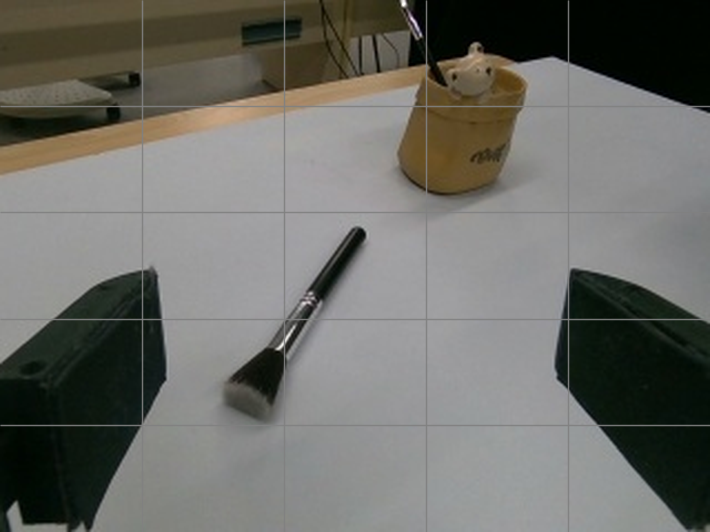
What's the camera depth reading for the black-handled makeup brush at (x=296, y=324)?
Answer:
roughly 24.9 centimetres
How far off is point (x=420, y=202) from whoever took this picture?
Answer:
roughly 36.8 centimetres
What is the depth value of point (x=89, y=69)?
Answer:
roughly 127.3 centimetres
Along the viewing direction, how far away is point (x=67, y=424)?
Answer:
roughly 6.0 centimetres
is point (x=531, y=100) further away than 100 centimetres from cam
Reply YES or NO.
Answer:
NO
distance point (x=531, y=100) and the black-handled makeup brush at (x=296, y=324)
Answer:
roughly 43.1 centimetres
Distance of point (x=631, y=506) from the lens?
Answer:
roughly 20.5 centimetres
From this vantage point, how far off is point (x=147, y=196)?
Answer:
roughly 34.2 centimetres
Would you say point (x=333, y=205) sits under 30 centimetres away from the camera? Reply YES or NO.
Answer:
NO
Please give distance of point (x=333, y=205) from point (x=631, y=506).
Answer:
roughly 24.3 centimetres
